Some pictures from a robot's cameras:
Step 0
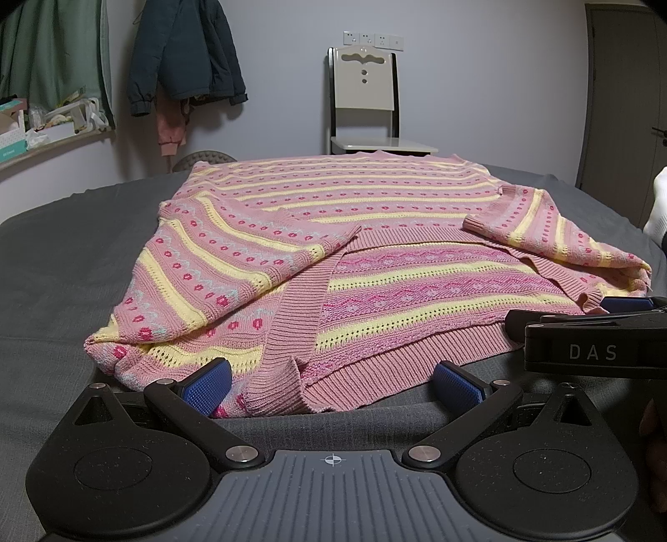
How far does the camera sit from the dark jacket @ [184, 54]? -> About 2.9 ft from the camera.
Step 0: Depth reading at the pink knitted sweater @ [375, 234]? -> Approximately 0.9 ft.
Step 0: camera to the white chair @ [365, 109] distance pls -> 4.6 ft or so.
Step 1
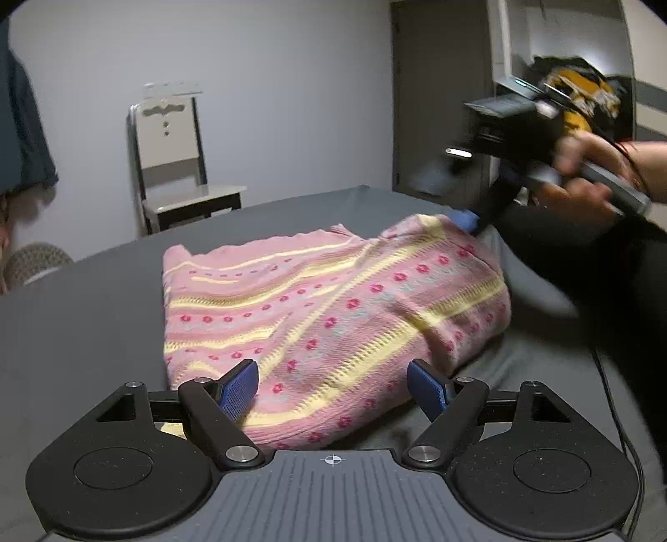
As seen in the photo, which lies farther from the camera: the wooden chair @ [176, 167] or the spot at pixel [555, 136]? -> It would be the wooden chair @ [176, 167].
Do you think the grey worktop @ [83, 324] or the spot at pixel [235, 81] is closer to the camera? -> Should be the grey worktop @ [83, 324].
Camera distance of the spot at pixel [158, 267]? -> I'd say 1.2 ft.
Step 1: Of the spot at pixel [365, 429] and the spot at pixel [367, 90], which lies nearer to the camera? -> The spot at pixel [365, 429], I think.
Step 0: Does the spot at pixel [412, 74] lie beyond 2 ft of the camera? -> Yes
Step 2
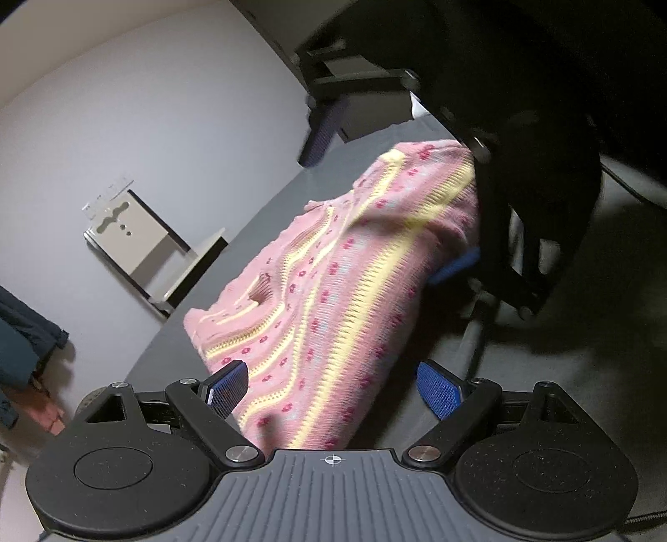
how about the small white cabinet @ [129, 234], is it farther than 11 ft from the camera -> No
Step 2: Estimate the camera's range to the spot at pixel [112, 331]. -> 4.3 ft from the camera.
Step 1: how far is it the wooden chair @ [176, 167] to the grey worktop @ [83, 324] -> Roughly 4.6 ft in a straight line.
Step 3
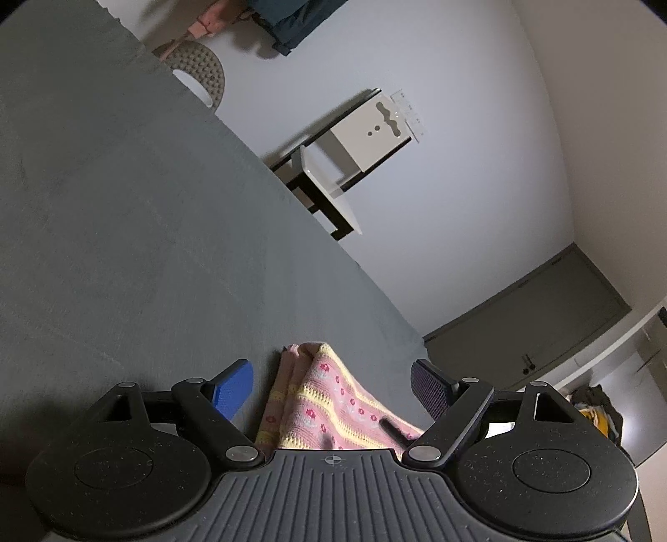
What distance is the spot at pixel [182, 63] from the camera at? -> Roughly 3.5 ft from the viewpoint.
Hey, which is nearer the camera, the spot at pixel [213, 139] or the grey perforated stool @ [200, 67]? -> The spot at pixel [213, 139] is nearer.
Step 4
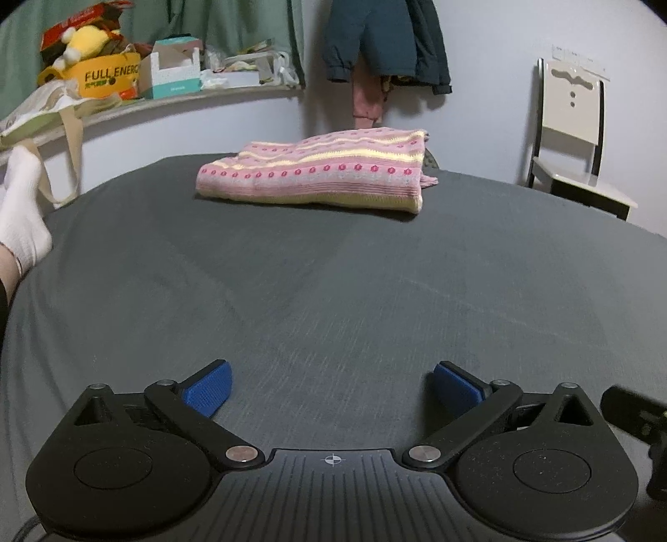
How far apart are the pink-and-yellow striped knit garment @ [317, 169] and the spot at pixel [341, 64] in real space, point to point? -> 2.8 ft or so.
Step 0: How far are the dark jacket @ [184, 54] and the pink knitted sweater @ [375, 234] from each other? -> Roughly 4.2 ft in a straight line.
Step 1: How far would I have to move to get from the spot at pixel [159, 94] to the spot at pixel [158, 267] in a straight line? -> Estimated: 4.7 ft.
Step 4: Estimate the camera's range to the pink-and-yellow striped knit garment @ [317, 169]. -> I'd estimate 1.0 ft.
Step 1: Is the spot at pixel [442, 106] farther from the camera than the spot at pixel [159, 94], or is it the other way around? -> The spot at pixel [442, 106] lies farther out.
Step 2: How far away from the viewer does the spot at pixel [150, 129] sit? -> Depth: 4.8 ft.
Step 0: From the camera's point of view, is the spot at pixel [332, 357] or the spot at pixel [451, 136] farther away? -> The spot at pixel [451, 136] is the more distant one.
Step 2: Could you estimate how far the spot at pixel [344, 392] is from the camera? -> 0.5 ft from the camera.
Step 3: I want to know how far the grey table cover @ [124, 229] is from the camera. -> Maybe 0.6 ft.
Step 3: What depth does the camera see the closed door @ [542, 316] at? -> It's roughly 7.5 ft from the lens.
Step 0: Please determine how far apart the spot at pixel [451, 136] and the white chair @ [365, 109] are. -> Just about 1.9 ft.
